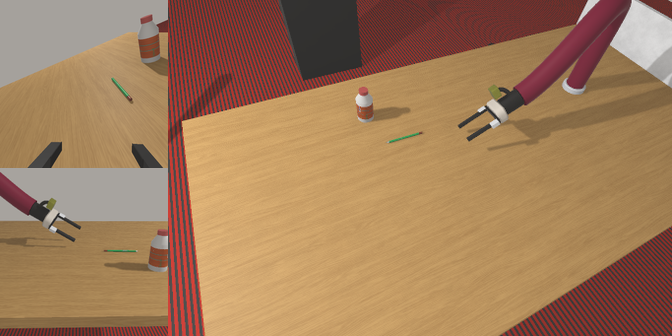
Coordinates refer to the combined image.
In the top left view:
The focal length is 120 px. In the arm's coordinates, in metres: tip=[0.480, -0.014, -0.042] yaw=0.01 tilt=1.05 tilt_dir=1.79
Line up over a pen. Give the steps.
Pen: at (122, 90)
Going straight down, the gripper lands at: (108, 166)
Gap right in the image ≈ 0.048 m
Gap up in the image ≈ 0.163 m
Image right, in the arm's axes = (cos(yaw), sin(yaw)) = (cos(0.01), sin(0.01)) = (1.000, 0.010)
Image up, in the arm's axes = (-sin(yaw), cos(yaw)) = (-0.010, 1.000)
Move = gap right × image right + gap up × image up = 0.048 × (1.000, 0.010) + 0.163 × (-0.010, 1.000) = (0.046, 0.163) m
New position = tip + move = (0.480, -0.014) + (0.046, 0.163) = (0.526, 0.149) m
Length of the move = √(0.046² + 0.163²) = 0.169 m
Lined up to begin with (within 0.02 m)? 0.169 ≥ 0.02, so no
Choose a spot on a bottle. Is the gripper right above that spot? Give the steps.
Bottle: at (149, 40)
Going straight down, the gripper lands at: (108, 166)
Gap right in the image ≈ 0.153 m
Gap up in the image ≈ 0.278 m
Image right, in the arm's axes = (cos(yaw), sin(yaw)) = (cos(0.01), sin(0.01)) = (1.000, 0.010)
Image up, in the arm's axes = (-sin(yaw), cos(yaw)) = (-0.010, 1.000)
Move = gap right × image right + gap up × image up = 0.153 × (1.000, 0.010) + 0.278 × (-0.010, 1.000) = (0.150, 0.280) m
New position = tip + move = (0.480, -0.014) + (0.150, 0.280) = (0.630, 0.266) m
Length of the move = √(0.150² + 0.280²) = 0.318 m
Lined up (within 0.02 m)? 0.318 ≥ 0.02, so no
